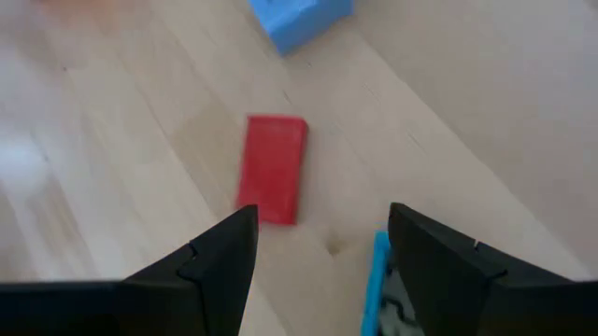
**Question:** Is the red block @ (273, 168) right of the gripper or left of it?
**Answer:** left

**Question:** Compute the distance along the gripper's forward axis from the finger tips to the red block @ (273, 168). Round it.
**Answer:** 6 cm

